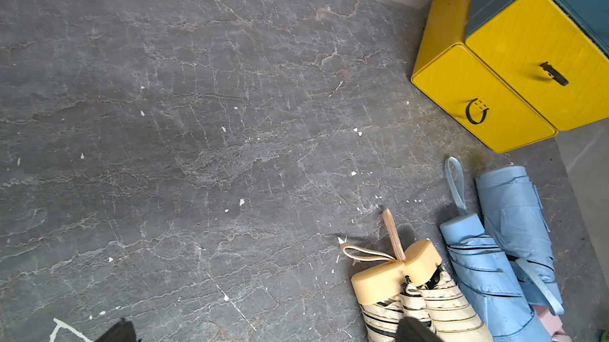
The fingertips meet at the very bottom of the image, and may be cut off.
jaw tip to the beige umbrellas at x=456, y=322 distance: 0.253 m
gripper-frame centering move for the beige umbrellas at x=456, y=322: right 0.181 m, down 0.137 m
